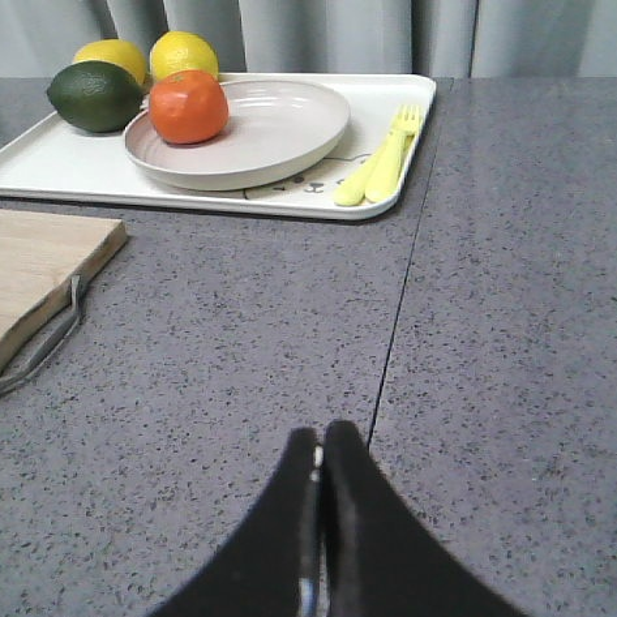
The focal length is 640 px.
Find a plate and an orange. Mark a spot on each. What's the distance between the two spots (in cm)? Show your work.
Plate: pixel (285, 124), depth ≈ 61.4 cm
Orange: pixel (188, 103), depth ≈ 55.9 cm
Gap across the image ≈ 8.1 cm
Depth gap = 61.4 - 55.9 = 5.5 cm
Distance = sqrt(gap across the image^2 + depth gap^2) = sqrt(8.1^2 + 5.5^2) = 9.8 cm
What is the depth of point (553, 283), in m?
0.401
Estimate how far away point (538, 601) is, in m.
0.249
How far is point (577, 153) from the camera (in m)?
0.532
